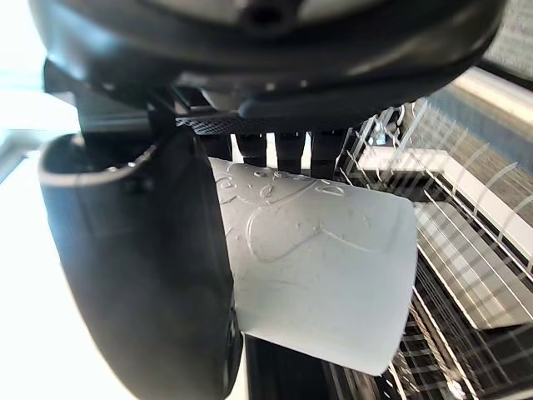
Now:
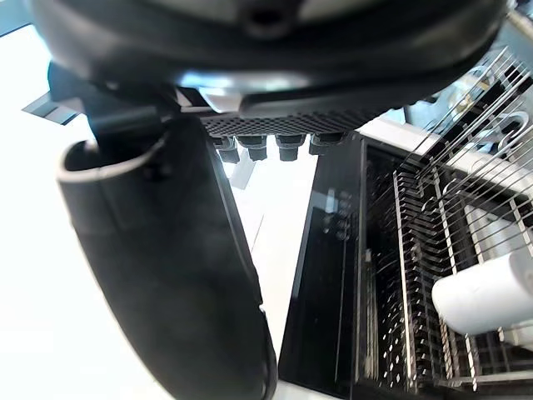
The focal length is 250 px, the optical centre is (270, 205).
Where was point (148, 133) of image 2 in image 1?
on the gripper
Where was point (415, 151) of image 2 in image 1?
hidden
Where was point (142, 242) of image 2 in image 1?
on the gripper
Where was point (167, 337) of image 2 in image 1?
on the gripper
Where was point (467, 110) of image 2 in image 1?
hidden
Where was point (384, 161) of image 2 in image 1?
hidden
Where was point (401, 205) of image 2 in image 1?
hidden
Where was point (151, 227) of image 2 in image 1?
on the gripper
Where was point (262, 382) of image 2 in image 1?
on the gripper
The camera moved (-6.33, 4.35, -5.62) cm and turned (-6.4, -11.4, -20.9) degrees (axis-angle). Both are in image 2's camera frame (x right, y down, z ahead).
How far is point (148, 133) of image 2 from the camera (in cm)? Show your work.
Same point in image 1: it moves with the camera, so can't triangulate
Depth: about 4.8 cm
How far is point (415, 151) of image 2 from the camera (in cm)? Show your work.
Same point in image 1: hidden, so can't triangulate
Depth: about 66.3 cm
